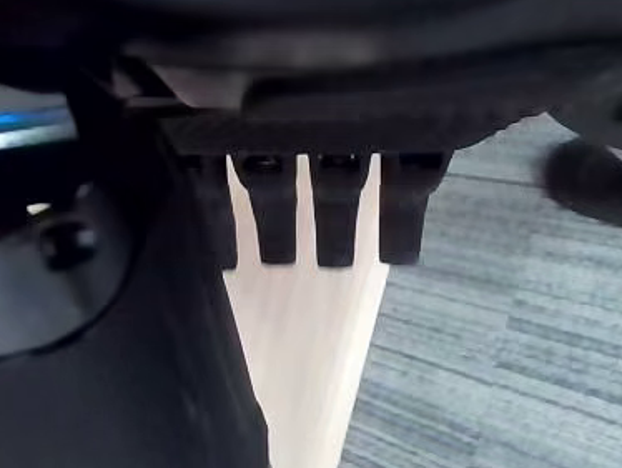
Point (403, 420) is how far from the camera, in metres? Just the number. 0.477
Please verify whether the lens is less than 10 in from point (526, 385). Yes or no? no
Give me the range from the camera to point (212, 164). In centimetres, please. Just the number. 9.3
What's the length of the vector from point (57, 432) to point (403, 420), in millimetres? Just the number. 469
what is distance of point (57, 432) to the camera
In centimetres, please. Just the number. 5.1
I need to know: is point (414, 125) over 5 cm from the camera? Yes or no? yes
